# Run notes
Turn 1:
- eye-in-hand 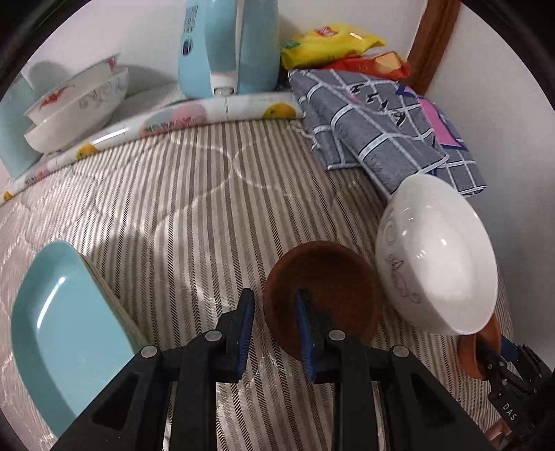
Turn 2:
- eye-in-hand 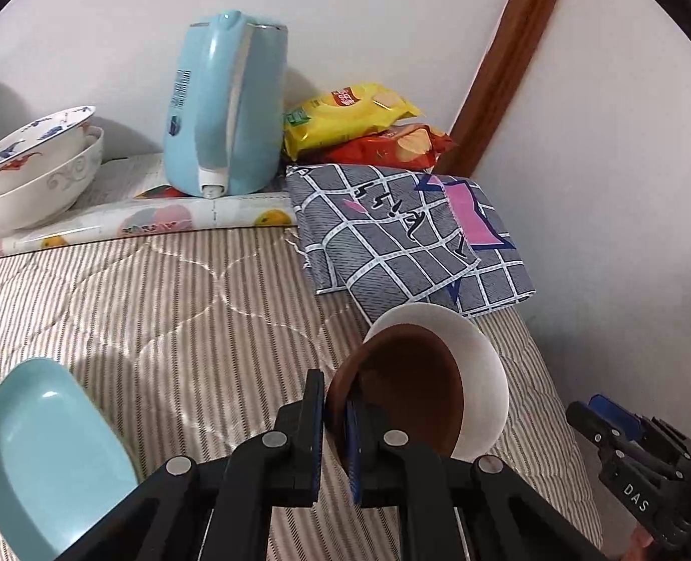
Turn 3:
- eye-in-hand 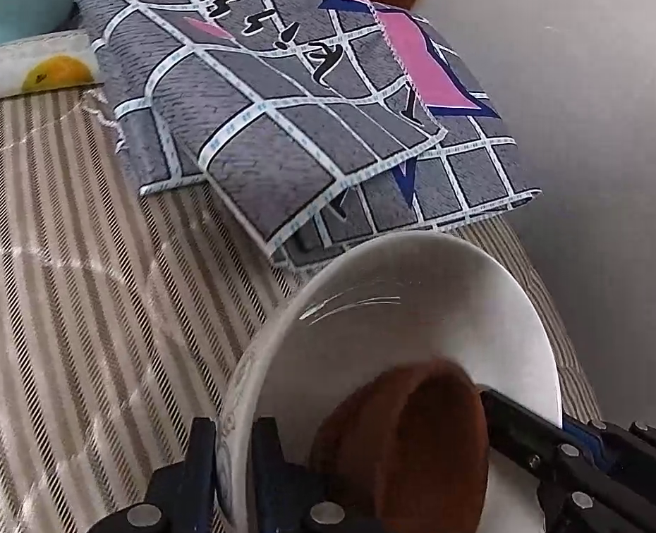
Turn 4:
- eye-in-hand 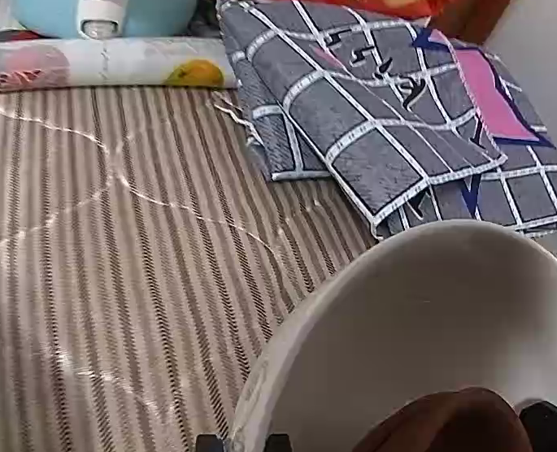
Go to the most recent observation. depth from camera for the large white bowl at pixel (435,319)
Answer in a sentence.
The estimated depth of the large white bowl at pixel (435,319) from the camera is 0.140 m.
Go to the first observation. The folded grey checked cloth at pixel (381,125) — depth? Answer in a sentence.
The folded grey checked cloth at pixel (381,125) sits 0.152 m from the camera.
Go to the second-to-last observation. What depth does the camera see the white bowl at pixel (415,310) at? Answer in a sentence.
Measured from the camera, the white bowl at pixel (415,310) is 0.145 m away.
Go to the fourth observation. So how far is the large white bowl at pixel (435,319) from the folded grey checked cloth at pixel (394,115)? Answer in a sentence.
Between the large white bowl at pixel (435,319) and the folded grey checked cloth at pixel (394,115), the distance is 0.173 m.
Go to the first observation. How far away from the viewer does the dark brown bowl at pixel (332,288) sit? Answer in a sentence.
From the lens, the dark brown bowl at pixel (332,288) is about 0.130 m away.
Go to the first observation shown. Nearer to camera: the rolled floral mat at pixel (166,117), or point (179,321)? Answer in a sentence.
Looking at the rolled floral mat at pixel (166,117) and point (179,321), what sits nearer the lens is point (179,321).
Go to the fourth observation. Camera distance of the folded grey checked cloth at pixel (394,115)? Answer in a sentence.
From where the picture was taken, the folded grey checked cloth at pixel (394,115) is about 0.285 m away.
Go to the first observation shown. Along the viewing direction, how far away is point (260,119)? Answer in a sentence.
The range from the camera to point (260,119) is 0.224 m.
